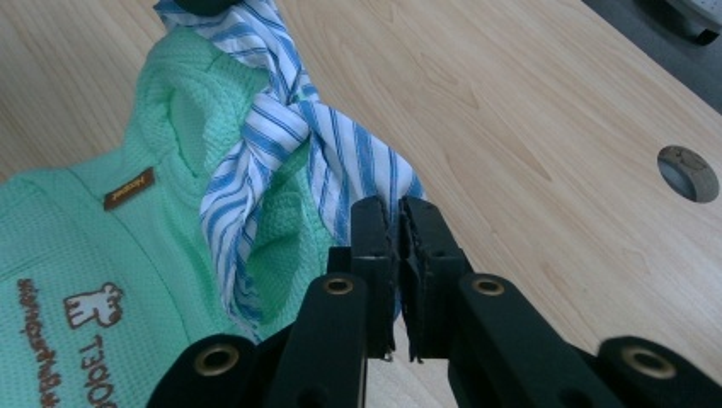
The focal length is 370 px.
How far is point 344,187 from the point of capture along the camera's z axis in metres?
0.10

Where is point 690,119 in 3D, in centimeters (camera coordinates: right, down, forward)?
(26.8, -6.8, 29.9)

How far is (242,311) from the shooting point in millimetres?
108

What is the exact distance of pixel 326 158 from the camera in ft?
0.33

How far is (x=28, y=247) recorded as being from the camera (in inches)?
7.10

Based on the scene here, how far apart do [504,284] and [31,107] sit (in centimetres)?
26.9

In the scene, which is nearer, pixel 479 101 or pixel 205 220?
pixel 205 220

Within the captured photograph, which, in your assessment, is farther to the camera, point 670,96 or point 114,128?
point 670,96

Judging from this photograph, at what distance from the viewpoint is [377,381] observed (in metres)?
0.18

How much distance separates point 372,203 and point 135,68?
22.2 cm

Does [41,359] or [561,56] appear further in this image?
[561,56]

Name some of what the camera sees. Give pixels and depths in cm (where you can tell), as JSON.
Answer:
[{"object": "knot", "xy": [285, 106], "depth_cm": 10.1}, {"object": "striped tie", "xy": [341, 170]}, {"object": "grommet", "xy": [688, 172], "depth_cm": 28.0}]

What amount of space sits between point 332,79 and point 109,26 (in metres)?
0.15

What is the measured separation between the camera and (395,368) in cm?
18.6

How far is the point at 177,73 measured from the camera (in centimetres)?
13.6

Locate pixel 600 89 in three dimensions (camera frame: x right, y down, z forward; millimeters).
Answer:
(194, -93, 297)

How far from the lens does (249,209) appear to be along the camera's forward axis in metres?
0.10

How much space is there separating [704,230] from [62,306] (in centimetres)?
38.8
